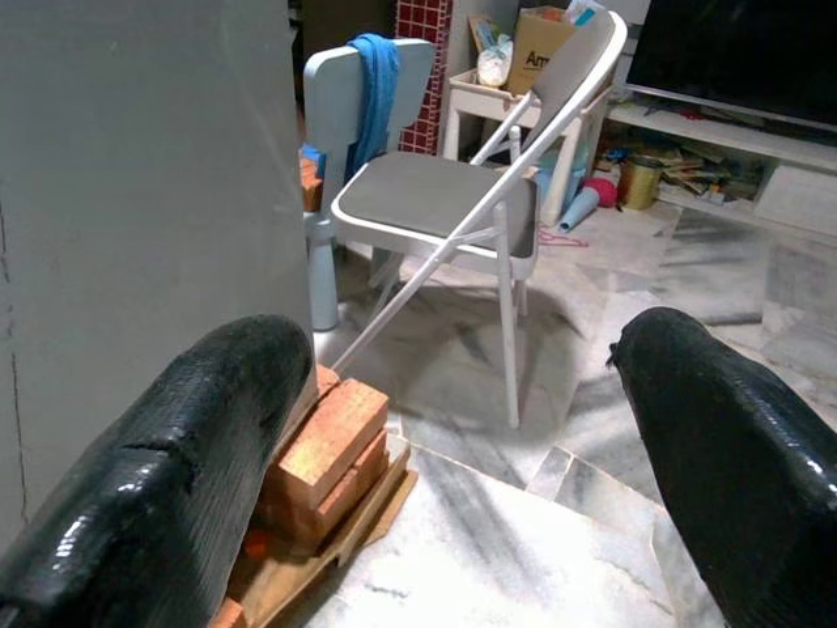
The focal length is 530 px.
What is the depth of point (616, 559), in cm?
87.4
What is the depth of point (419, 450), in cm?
100.9
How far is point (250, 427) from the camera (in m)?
0.078
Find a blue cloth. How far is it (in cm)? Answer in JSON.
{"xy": [379, 52], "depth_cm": 97.6}
